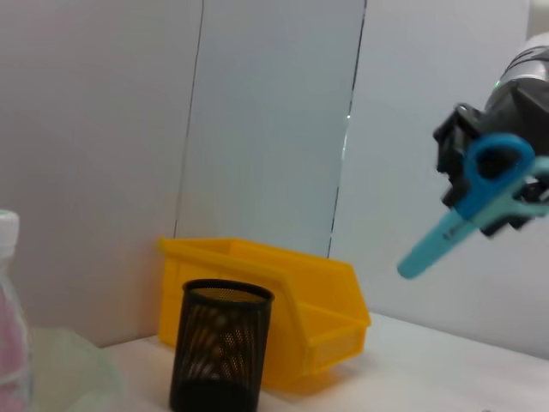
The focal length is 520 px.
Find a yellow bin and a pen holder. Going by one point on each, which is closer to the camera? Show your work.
Yellow bin: at (292, 310), depth: about 49.6 cm
Pen holder: at (219, 348), depth: about 43.4 cm
Compare the depths: 43.4 < 49.6
Closer to the camera: pen holder
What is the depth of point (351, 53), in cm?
93.7
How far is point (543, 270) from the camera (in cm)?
79.3
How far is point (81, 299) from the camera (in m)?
0.552
